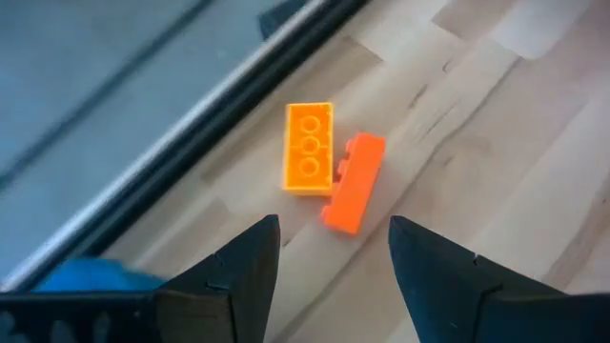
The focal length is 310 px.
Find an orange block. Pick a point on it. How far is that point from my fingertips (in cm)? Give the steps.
Where the fingertips would meet: pixel (336, 228), depth ≈ 11.0 cm
Orange block: pixel (308, 134), depth ≈ 21.7 cm
Ahead = object depth - fingertip depth = 21.7 - 11.0 = 10.7 cm
Right of the fingertips ≈ -1.0 cm
Down from the fingertips ≈ -4.7 cm
Total distance = sqrt(ahead^2 + right^2 + down^2) = sqrt(10.7^2 + (-1.0)^2 + (-4.7)^2) = 11.7 cm
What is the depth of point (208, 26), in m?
1.423
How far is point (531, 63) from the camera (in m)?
0.234
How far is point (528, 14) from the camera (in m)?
0.247
